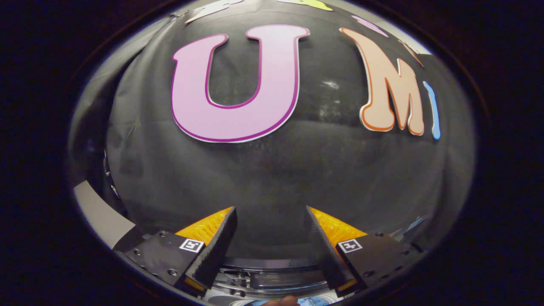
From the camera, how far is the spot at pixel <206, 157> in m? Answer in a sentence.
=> Along the camera's viewing axis, the spot at pixel <206, 157> is 0.247 metres out.
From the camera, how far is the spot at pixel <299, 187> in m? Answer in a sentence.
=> Along the camera's viewing axis, the spot at pixel <299, 187> is 0.258 metres out.
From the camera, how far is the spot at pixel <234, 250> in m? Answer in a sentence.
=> Along the camera's viewing axis, the spot at pixel <234, 250> is 0.341 metres out.
